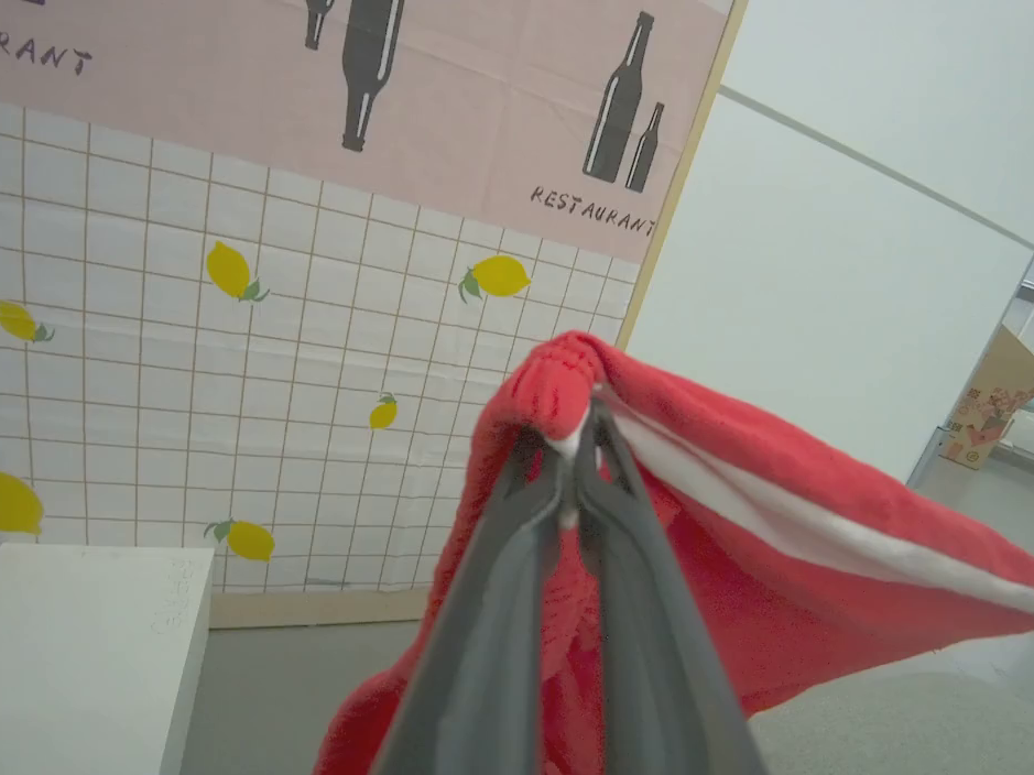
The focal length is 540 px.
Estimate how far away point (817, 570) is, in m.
0.138
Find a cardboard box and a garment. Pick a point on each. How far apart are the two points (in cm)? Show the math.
Cardboard box: pixel (1011, 378), depth ≈ 230.5 cm
Garment: pixel (844, 576), depth ≈ 13.8 cm
Offset in the image plane ≈ 197.9 cm
Depth offset = 230.5 − 13.8 = 216.7 cm
Distance = √(offset in the image plane² + depth offset²) = √(197.9² + 216.7²) = 293.5 cm
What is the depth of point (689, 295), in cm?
90.7
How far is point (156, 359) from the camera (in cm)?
54.9
